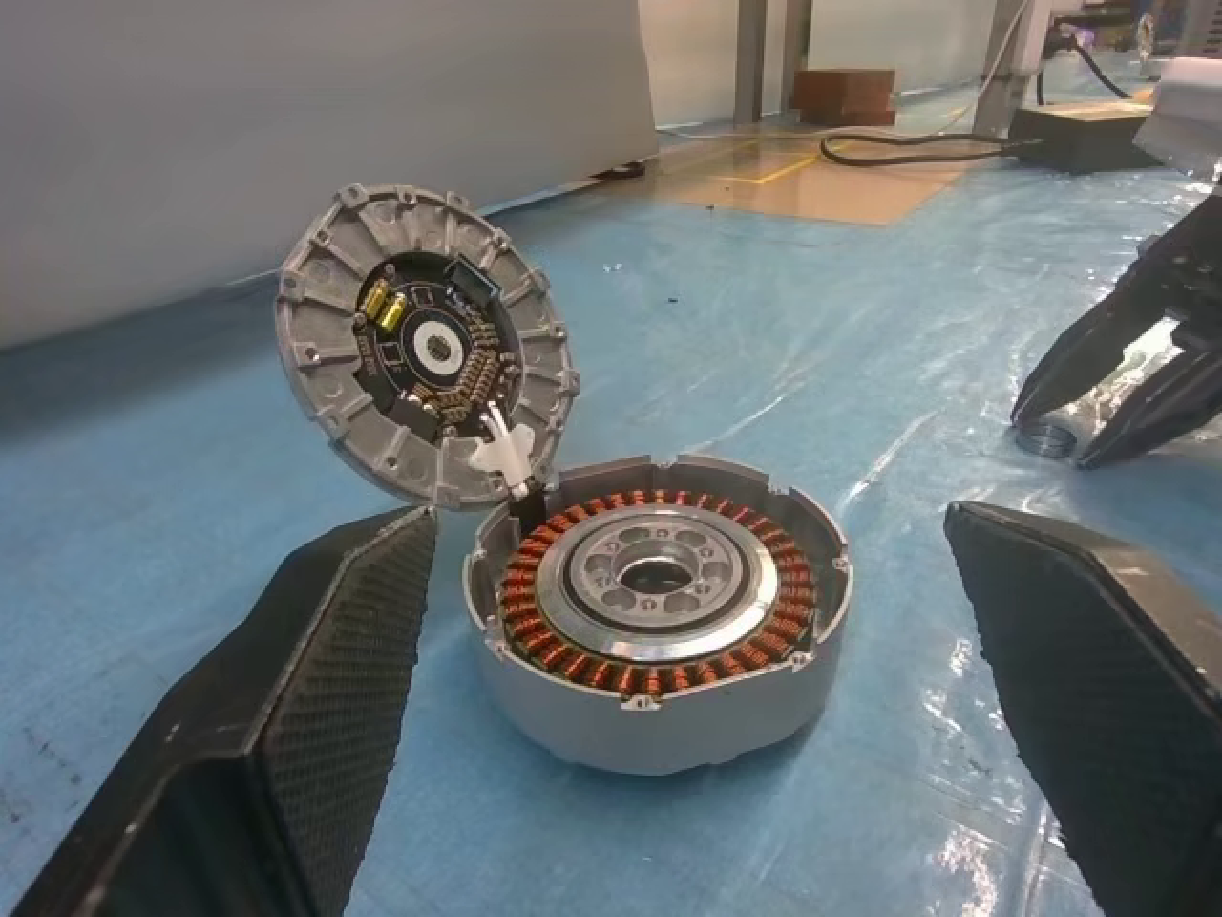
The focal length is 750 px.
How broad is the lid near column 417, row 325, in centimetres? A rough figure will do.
9 cm
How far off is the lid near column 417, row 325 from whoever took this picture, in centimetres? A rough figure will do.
21 cm
